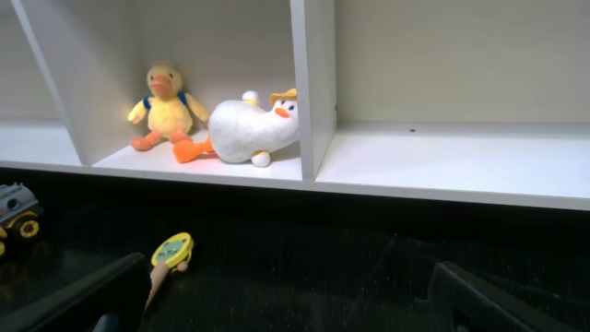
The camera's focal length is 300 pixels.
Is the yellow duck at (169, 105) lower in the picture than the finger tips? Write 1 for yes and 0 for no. 0.
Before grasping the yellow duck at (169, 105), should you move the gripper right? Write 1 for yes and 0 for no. 0
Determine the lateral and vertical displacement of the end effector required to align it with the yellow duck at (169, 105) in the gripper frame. Go 19 cm left and 6 cm down.
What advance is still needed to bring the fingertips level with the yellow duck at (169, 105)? Around 37 cm forward.
